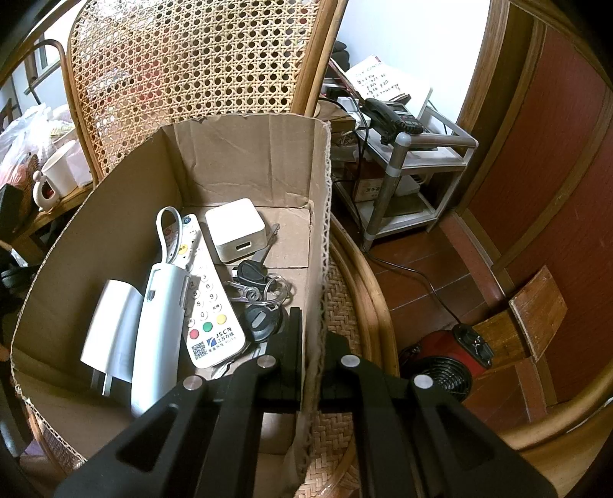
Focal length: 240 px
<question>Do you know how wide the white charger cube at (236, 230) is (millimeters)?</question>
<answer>~46 millimeters</answer>
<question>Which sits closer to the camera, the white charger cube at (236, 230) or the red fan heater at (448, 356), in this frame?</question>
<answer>The white charger cube</answer>
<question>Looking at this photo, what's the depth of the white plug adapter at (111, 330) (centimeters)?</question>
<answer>~10.4 centimeters</answer>
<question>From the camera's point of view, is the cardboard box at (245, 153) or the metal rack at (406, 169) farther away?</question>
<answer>The metal rack</answer>
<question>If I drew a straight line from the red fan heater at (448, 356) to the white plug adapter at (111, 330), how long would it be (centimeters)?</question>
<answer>~56.1 centimeters</answer>
